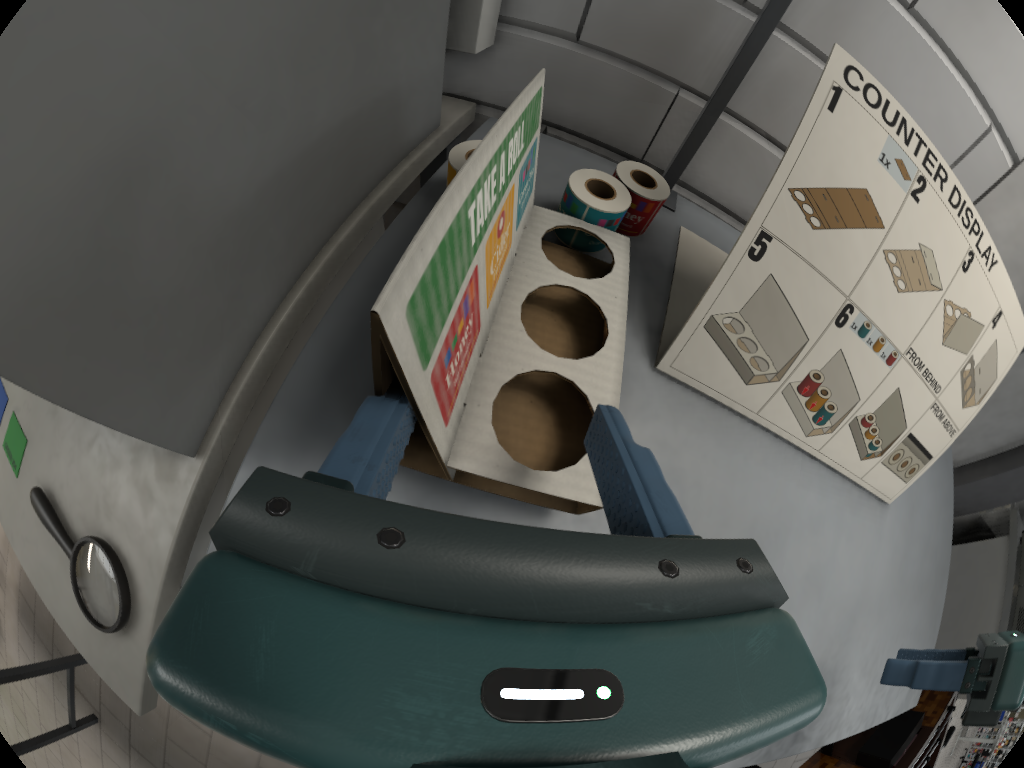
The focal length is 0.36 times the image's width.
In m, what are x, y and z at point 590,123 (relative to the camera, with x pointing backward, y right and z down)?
(-0.371, 0.095, -0.317)

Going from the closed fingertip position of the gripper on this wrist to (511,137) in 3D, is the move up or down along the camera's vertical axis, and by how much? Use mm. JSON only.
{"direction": "up", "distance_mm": 125}

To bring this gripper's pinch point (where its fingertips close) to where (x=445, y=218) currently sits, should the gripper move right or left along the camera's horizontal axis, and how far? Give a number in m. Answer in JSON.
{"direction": "left", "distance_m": 0.018}

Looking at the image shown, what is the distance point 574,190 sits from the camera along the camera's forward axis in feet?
0.890

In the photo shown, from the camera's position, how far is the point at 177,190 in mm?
114

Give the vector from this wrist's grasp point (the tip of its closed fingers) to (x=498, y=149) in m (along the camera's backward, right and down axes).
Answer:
(0.019, -0.004, -0.107)

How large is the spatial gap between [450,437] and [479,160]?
124 mm

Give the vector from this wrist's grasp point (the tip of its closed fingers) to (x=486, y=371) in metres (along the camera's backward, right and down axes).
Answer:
(-0.054, -0.013, -0.016)

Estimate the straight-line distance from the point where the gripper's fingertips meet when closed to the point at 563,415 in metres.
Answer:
0.097

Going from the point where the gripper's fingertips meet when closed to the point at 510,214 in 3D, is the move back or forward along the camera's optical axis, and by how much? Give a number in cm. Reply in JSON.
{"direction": "forward", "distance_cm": 4.4}

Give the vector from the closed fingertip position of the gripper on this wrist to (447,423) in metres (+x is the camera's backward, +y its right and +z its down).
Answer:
(-0.013, -0.028, 0.008)

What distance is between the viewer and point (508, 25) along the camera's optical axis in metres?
0.282

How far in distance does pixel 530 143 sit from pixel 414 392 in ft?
0.594

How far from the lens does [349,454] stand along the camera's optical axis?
0.287 ft

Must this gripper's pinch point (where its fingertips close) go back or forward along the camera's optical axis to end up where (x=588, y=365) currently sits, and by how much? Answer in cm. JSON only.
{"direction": "forward", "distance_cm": 6.8}

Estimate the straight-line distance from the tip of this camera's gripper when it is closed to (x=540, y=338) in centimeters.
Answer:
12.2

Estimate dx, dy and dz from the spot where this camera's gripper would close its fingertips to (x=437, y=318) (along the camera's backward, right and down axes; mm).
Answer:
(35, -23, -31)

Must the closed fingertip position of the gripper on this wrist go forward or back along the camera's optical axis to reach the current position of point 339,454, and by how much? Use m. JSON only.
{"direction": "back", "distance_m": 0.066}

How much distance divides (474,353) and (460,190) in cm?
9.7

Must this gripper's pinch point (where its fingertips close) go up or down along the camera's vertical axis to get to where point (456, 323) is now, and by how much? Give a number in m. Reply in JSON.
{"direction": "up", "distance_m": 0.033}
